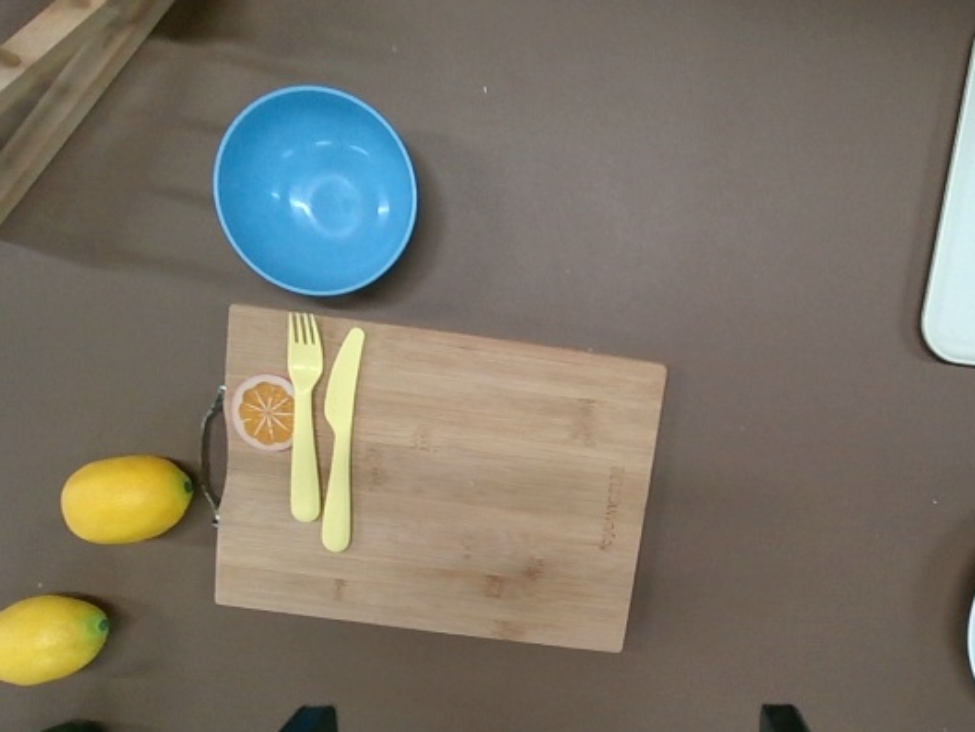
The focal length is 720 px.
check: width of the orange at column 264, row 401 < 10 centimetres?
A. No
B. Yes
B
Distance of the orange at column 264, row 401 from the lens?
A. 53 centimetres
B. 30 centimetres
A
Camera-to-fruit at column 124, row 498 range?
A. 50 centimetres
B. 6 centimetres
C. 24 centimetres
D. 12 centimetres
A
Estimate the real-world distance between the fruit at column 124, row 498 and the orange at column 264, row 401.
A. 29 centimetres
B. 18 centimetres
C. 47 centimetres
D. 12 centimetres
D
